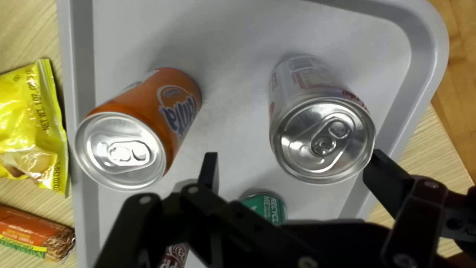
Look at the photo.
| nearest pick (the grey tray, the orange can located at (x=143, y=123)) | The orange can |
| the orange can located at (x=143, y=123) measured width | 2.1 inches |
